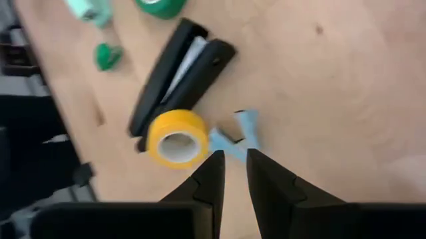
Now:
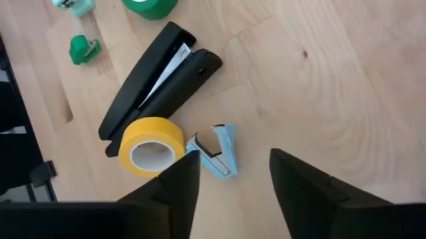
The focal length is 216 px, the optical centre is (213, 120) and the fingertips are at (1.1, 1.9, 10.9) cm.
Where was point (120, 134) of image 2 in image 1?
[148, 129]
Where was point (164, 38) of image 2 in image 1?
[178, 34]
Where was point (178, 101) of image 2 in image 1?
[198, 93]
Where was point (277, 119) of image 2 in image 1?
[296, 99]
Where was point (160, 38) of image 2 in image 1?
[175, 35]
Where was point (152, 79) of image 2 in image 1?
[171, 75]
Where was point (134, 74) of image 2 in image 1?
[154, 73]
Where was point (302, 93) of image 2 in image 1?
[320, 71]
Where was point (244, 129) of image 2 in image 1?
[264, 112]
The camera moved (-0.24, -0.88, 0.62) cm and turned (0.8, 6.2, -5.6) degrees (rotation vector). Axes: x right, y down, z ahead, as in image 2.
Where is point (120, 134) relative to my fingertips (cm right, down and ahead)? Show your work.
In image 1: (148, 129)
Lens distortion: small
With the camera's turn undone = (148, 129) rotated by (-0.8, -6.2, 5.6) degrees = (121, 125)
Shift in y = 125 - 134 = -9 px, too small to triangulate
Depth by eye ≈ 22.2 cm
Right of the camera ≈ -9.7 cm
Down from the camera ≈ 1.5 cm
From the fingertips = (right, down, depth) - fingertips = (-9.7, 1.5, 22.2) - (1.1, 1.9, 10.9) = (-10.8, -0.4, 11.3) cm
Between the fingers? no
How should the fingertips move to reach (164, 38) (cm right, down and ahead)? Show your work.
In image 1: (178, 34)
Lens distortion: small
With the camera's turn undone = (178, 34) rotated by (-0.8, -6.2, 5.6) degrees = (162, 31)
Shift in y = 31 - 38 = -7 px, too small to triangulate
Depth by eye ≈ 20.1 cm
Right of the camera = (x - centre x) * depth / focal length = (164 - 213) * 20.1 / 216 = -4.6 cm
Down from the camera = (y - centre y) * depth / focal length = (38 - 120) * 20.1 / 216 = -7.6 cm
From the fingertips = (right, down, depth) - fingertips = (-4.6, -7.6, 20.1) - (1.1, 1.9, 10.9) = (-5.7, -9.5, 9.2) cm
Between the fingers? no
